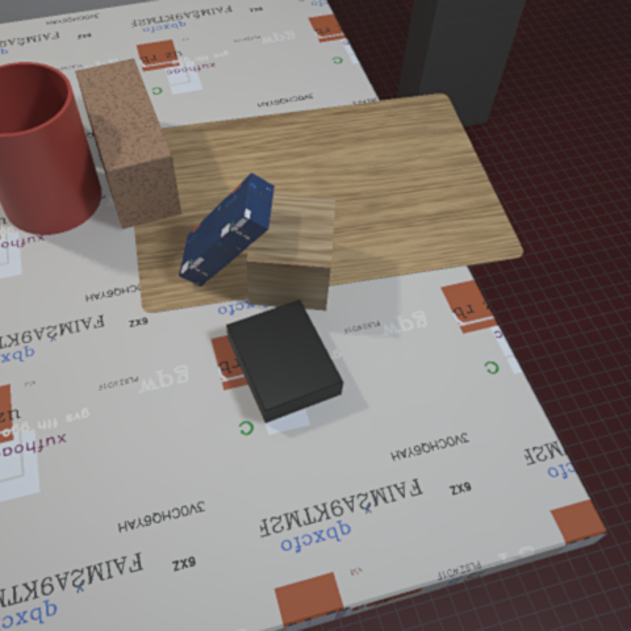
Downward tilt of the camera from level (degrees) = 56
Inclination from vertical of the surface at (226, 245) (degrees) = 0
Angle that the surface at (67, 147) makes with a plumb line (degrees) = 0
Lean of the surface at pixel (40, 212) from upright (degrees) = 0
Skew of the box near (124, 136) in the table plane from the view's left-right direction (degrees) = 69
